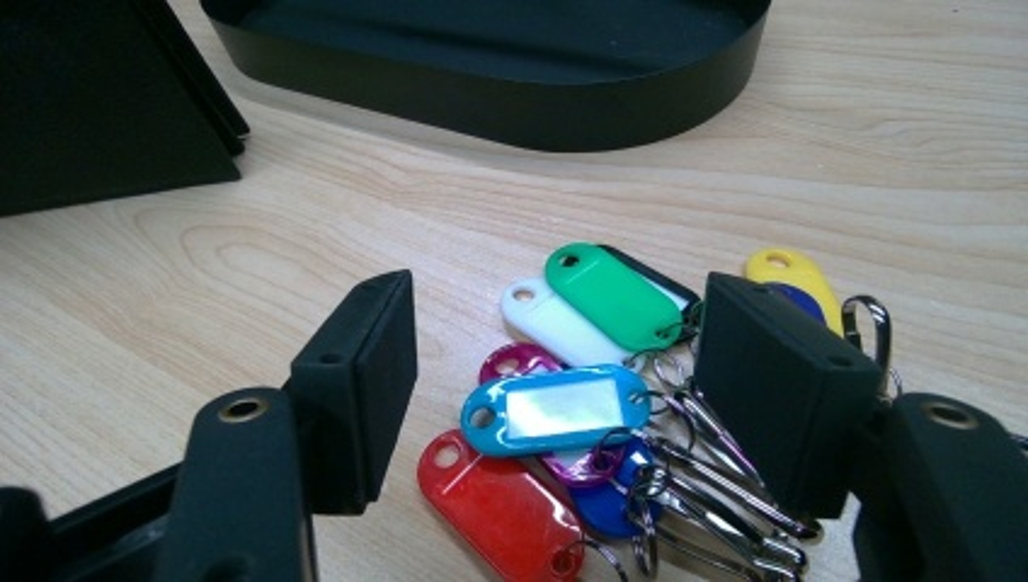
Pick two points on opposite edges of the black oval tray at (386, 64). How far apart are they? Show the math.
Actual size ≈ 23.9 cm
Edges: (248, 75), (750, 75)
Size in the image = 750 − 248 = 502 px
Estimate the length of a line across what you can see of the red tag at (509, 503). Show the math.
Actual size ≈ 2.1 cm
Edges: (470, 543), (535, 478)
Size in the image = √((535 − 470)² + (543 − 478)²) = 92 px
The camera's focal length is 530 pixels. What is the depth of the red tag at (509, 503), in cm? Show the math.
Distance from the camera = focal length × actual size / size in the image = 530 × 2.1 / 92 = 12.1 cm
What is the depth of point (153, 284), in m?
0.190
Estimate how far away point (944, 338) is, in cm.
14.2
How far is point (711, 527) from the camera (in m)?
0.112
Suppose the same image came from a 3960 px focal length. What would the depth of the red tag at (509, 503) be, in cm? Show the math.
Distance from the camera = focal length × actual size / size in the image = 3960 × 2.1 / 92 = 90.4 cm
